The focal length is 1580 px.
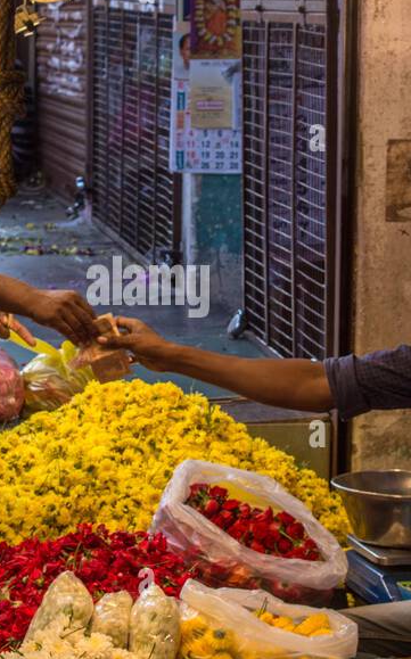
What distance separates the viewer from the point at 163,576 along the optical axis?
405 cm

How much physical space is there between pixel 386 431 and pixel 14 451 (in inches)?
103

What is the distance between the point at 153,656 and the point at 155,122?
34.9ft

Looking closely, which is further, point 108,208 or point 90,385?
point 108,208

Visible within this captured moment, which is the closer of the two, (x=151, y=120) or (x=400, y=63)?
(x=400, y=63)

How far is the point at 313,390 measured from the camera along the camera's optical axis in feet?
14.9

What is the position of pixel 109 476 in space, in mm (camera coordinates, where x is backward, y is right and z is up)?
(-4989, -303, -465)

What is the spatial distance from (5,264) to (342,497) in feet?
28.3

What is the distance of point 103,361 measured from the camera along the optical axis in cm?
593

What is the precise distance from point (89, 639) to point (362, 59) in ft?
14.0

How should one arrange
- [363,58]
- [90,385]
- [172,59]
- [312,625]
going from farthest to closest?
1. [172,59]
2. [363,58]
3. [90,385]
4. [312,625]

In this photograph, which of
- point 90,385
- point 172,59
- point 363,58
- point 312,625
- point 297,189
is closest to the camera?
point 312,625

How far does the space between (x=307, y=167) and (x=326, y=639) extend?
539 cm

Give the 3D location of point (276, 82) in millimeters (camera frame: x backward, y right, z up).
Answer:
(-9368, 416, 1461)

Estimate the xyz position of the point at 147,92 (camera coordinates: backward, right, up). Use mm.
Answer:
(-14122, -520, 2118)

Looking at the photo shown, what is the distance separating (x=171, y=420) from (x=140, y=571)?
1289 millimetres

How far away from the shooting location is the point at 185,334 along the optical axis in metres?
10.8

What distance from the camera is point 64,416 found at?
17.9ft

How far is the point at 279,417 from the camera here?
7476 mm

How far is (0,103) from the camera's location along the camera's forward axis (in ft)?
15.7

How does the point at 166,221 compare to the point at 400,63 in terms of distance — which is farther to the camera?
the point at 166,221

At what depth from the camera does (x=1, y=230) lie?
15849 mm

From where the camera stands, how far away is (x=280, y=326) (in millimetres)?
9437
